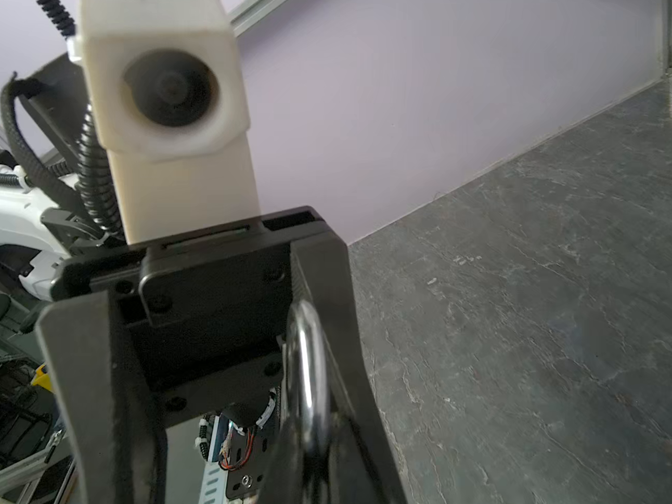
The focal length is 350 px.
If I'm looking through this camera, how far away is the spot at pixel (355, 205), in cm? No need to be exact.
67 centimetres.
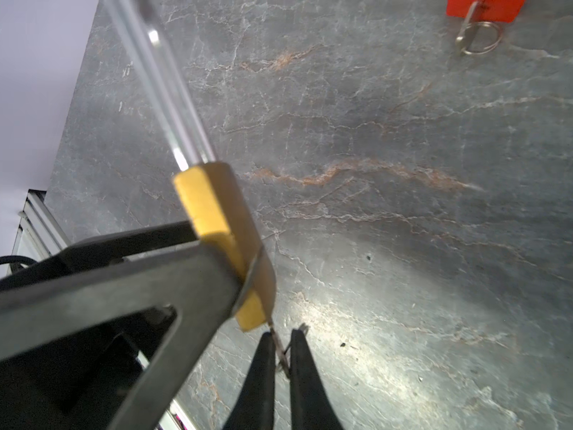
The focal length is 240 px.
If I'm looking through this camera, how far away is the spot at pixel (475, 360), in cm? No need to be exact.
15 centimetres.
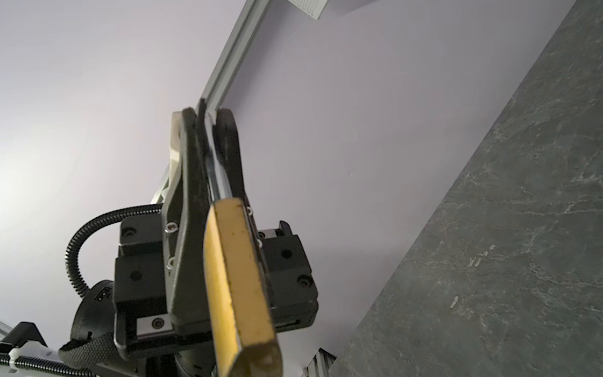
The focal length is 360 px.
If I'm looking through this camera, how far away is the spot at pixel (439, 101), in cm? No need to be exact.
61 centimetres.
